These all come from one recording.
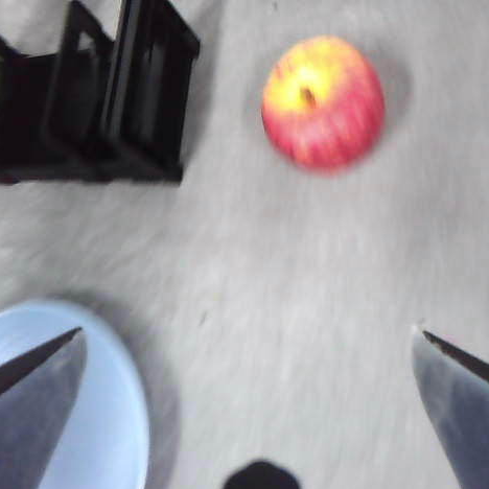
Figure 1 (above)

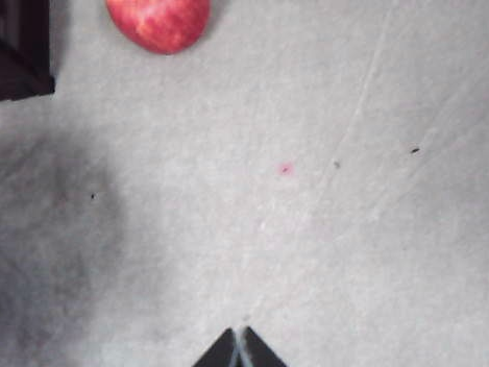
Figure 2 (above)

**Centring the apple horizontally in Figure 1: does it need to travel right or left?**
left

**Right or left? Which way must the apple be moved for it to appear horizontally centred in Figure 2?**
right

